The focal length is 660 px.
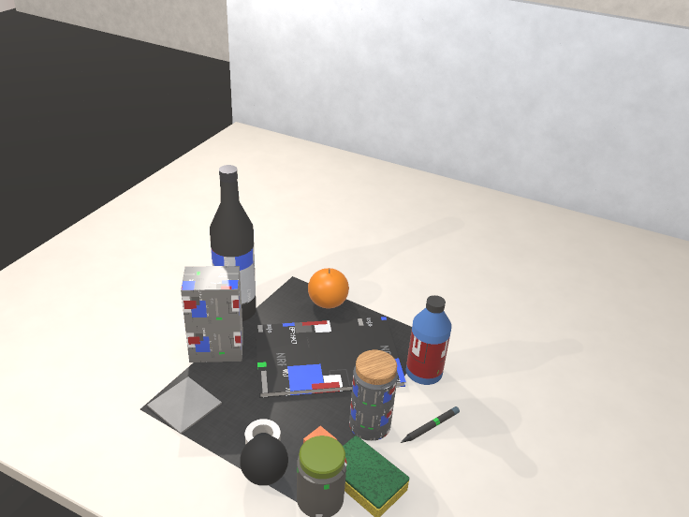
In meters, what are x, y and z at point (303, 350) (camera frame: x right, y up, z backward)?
(-0.072, -0.162, -1.158)

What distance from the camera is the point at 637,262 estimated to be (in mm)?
1452

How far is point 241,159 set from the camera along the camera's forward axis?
5.745ft

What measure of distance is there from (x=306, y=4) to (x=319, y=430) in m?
1.117

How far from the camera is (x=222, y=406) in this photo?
1.061 m

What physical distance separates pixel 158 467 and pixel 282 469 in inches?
7.45

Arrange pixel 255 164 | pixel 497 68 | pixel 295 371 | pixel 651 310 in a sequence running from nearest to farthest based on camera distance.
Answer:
pixel 295 371, pixel 651 310, pixel 497 68, pixel 255 164

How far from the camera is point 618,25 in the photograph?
1368 mm

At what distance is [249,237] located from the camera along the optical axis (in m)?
1.137

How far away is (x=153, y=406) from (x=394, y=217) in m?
0.739

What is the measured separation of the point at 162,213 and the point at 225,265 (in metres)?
0.442

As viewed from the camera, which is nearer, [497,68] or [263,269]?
[263,269]

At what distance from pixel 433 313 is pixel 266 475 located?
1.177 ft

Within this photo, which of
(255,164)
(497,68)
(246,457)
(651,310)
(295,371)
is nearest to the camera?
(246,457)

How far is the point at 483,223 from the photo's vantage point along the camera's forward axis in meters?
1.552

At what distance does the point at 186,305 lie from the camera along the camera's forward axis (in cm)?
106.0

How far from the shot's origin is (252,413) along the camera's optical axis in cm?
105.1

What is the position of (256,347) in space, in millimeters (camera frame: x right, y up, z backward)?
(-154, -157, -1157)

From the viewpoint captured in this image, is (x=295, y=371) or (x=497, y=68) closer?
(x=295, y=371)

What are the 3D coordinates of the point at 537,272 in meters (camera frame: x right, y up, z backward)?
(0.411, -0.029, -1.405)

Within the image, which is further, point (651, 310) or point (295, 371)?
point (651, 310)

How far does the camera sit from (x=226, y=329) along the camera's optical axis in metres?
1.097

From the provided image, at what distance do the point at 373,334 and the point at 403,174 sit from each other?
2.121 feet
